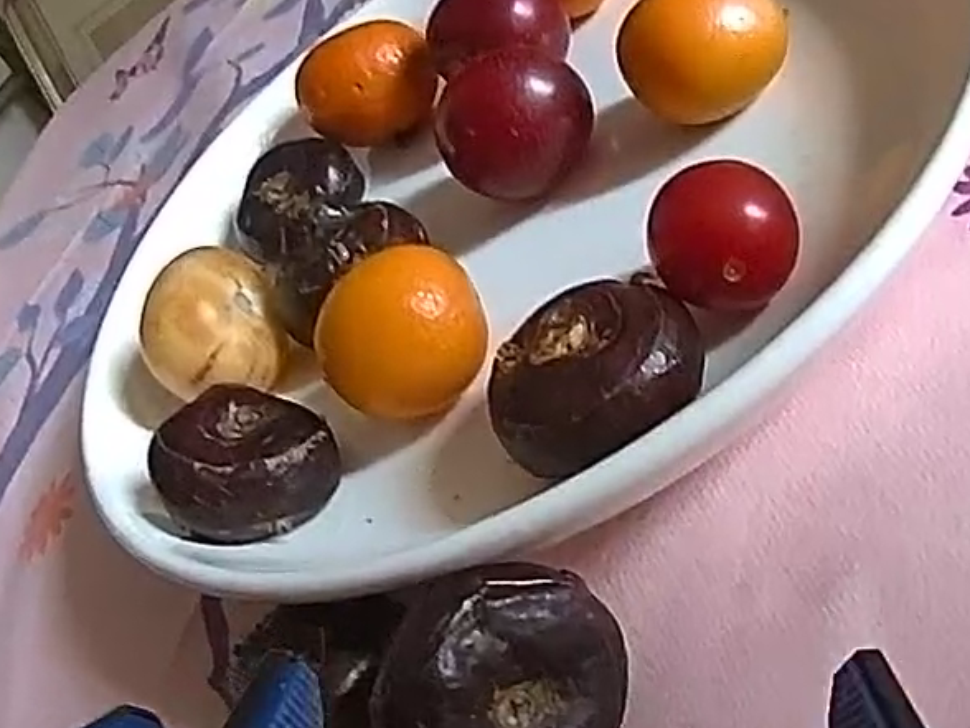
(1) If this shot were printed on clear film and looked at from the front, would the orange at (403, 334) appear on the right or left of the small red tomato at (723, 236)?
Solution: left
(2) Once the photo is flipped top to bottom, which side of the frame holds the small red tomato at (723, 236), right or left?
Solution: right
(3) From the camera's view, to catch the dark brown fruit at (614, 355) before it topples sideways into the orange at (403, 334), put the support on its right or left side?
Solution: left
